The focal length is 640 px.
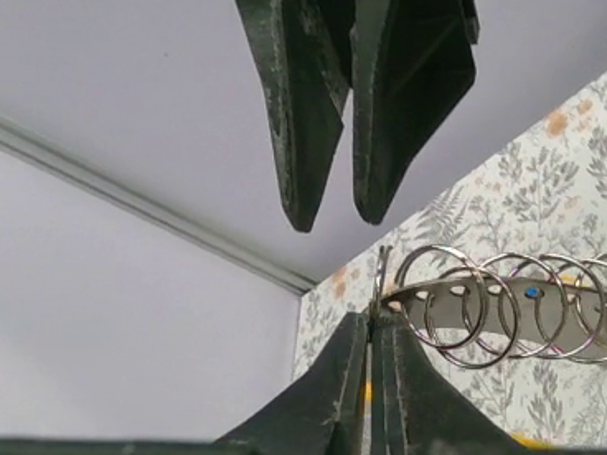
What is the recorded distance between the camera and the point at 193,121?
0.878m

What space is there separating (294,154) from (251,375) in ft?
2.660

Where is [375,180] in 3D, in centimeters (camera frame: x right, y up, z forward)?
(2.1, 1.3, 18.5)

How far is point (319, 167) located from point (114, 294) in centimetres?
75.0

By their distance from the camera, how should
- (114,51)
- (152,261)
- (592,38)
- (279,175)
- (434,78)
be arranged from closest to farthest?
(279,175) < (434,78) < (592,38) < (114,51) < (152,261)

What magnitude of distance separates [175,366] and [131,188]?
10.76 inches

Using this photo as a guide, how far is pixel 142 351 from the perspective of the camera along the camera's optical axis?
881 millimetres

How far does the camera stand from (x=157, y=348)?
0.896m

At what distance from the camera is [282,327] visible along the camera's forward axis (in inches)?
41.22

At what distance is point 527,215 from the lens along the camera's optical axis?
0.688m

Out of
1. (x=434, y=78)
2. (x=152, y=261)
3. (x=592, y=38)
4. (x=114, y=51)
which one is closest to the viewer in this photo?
(x=434, y=78)

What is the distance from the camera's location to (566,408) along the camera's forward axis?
527mm

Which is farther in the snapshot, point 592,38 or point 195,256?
point 195,256

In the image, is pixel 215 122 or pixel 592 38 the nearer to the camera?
pixel 592 38

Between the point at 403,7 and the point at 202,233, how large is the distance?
841 millimetres

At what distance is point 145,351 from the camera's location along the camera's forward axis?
2.901 feet

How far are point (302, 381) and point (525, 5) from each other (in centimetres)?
70.7

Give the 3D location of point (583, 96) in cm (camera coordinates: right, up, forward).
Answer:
(31.7, 14.9, 69.9)

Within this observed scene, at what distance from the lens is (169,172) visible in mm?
953

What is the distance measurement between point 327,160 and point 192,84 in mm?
660

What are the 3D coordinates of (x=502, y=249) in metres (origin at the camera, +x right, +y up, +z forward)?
(0.222, -0.025, 0.697)

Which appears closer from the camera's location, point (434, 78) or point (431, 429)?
point (431, 429)

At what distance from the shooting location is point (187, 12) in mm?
762
